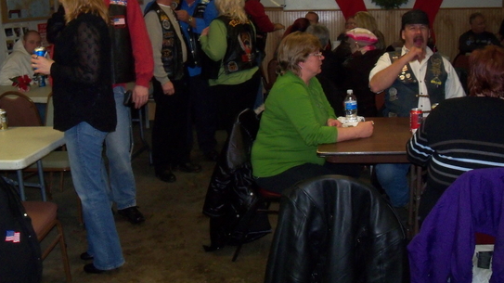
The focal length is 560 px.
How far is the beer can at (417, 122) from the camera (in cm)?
313.3
